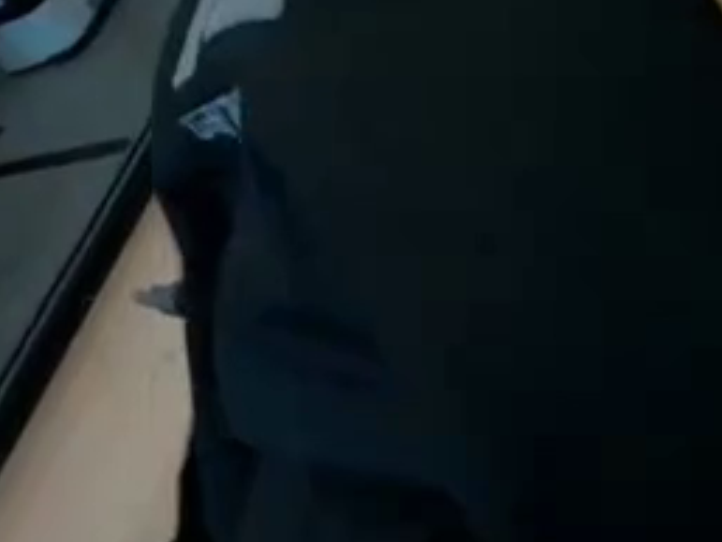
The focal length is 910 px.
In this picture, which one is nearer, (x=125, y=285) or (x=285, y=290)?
(x=285, y=290)

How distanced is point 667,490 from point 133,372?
44.5 centimetres

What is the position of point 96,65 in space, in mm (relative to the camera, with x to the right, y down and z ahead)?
(-939, -735, 3461)

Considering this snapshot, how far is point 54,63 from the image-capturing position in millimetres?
3711

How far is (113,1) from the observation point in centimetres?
376.5

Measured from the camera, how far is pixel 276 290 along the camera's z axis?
9.2 centimetres

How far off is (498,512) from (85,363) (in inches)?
18.71

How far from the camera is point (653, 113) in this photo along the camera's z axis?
0.276ft

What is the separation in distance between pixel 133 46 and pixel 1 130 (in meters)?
0.628

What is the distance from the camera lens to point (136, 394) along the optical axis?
18.82 inches

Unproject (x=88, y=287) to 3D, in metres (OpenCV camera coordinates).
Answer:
(-0.157, 0.011, 0.553)

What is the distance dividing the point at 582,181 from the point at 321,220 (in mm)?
26

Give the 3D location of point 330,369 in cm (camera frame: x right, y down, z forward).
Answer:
(-0.3, 0.9, 8.7)

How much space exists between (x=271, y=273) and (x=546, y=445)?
3.4 centimetres

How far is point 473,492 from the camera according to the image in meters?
0.075

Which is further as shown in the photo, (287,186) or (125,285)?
(125,285)

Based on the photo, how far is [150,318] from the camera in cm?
51.2

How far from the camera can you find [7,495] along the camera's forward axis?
48.5cm

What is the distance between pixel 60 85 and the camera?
3551 mm

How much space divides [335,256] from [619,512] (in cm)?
3.6

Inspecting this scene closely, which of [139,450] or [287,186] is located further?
[139,450]
